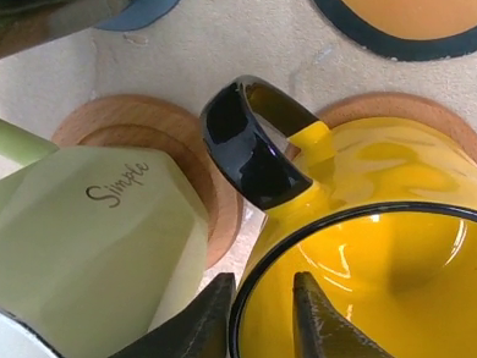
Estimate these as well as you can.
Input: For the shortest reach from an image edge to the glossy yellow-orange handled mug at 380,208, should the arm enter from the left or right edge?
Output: right
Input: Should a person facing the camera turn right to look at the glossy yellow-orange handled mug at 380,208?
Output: no
